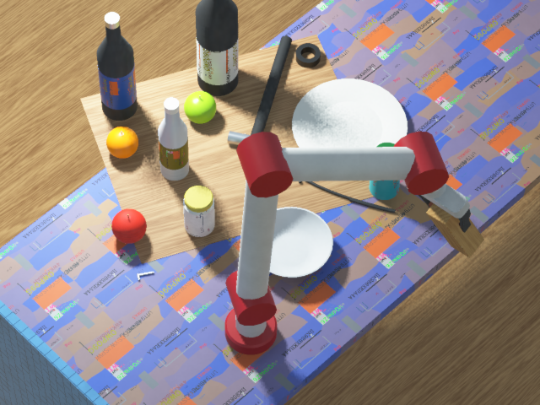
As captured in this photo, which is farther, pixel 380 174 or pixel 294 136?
pixel 294 136

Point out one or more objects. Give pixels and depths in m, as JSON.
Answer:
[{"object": "hammer", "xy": [267, 93], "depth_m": 4.314}, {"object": "bowl", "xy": [299, 242], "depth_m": 4.134}]

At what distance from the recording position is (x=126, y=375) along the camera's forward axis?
396.5 cm

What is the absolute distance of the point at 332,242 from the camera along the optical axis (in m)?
4.092

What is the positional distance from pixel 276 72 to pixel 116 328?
2.279 ft

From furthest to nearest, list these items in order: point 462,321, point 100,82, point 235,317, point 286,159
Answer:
1. point 462,321
2. point 100,82
3. point 235,317
4. point 286,159

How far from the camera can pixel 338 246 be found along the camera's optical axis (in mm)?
4135

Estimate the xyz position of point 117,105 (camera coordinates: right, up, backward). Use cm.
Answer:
(-32.0, 20.3, -425.7)

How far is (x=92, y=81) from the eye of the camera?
5.359 metres

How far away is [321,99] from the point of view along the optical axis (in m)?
4.325

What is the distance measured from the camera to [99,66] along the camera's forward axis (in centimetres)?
416.8

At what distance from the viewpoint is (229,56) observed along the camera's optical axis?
166.79 inches

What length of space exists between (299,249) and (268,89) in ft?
1.288

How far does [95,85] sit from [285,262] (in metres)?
1.406

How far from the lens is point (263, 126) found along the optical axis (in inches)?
168.23

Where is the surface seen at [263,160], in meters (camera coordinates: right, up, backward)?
(-0.011, 0.072, -3.497)

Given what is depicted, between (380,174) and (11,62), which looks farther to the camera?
(11,62)

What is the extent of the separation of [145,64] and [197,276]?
1411mm
